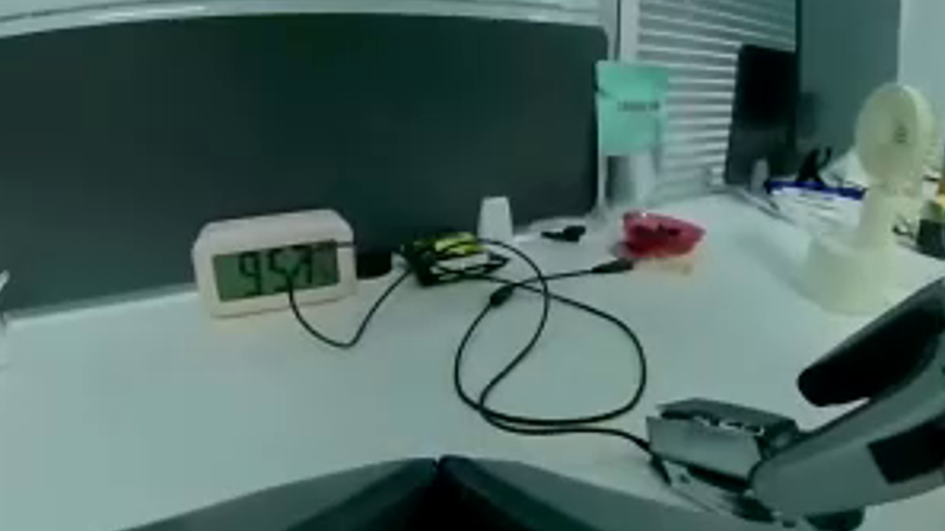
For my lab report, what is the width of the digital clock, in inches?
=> About 3.1 in
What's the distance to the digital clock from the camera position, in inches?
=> About 15.7 in
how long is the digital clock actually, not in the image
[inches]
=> About 5.5 in
